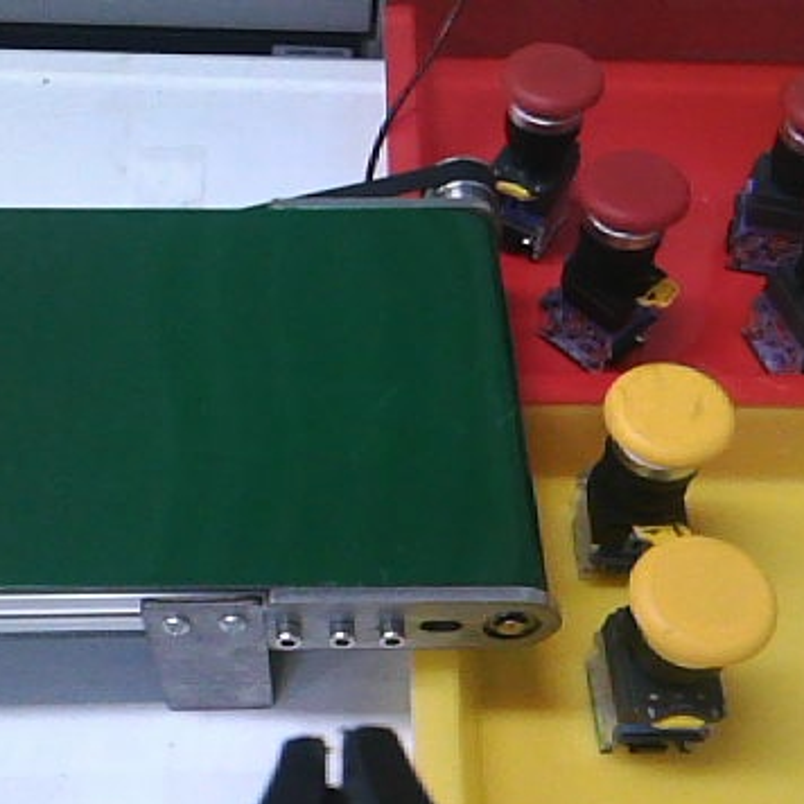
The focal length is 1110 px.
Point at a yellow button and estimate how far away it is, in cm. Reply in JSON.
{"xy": [701, 599], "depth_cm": 28.9}
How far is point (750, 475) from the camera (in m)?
0.404
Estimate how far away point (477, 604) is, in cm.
29.8
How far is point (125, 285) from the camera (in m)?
0.357
